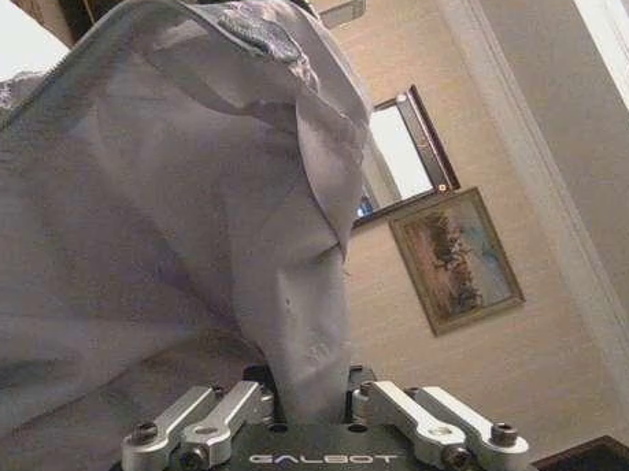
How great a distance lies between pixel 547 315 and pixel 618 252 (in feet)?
1.90

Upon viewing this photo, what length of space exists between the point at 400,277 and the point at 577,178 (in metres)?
1.25

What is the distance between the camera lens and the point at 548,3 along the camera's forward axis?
2969 millimetres

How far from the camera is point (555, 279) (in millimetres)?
3598

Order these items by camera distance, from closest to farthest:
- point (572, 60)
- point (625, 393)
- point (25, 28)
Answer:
1. point (25, 28)
2. point (572, 60)
3. point (625, 393)

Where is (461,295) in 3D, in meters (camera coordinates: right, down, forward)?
(0.966, 0.398, 3.607)

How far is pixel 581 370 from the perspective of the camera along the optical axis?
3.54m

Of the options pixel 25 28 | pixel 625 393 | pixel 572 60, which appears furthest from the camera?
pixel 625 393

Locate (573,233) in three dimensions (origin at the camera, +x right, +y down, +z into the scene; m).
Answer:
(1.692, -0.010, 3.617)

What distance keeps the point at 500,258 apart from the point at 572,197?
59.6cm

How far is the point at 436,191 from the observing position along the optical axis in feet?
11.89

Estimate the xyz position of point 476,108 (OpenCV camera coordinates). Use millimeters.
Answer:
(1084, -852, 3715)

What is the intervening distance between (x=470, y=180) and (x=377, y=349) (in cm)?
129.9

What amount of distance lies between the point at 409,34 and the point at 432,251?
4.927 ft

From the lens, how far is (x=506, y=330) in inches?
141.07

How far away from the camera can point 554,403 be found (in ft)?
11.59

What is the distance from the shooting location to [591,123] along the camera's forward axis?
3.06 m

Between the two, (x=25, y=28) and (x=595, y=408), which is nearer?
(x=25, y=28)

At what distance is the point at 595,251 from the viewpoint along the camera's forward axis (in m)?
3.57

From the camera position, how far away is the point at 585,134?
10.318ft

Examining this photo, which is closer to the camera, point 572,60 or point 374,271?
point 572,60

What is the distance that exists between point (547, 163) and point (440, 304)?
46.10 inches
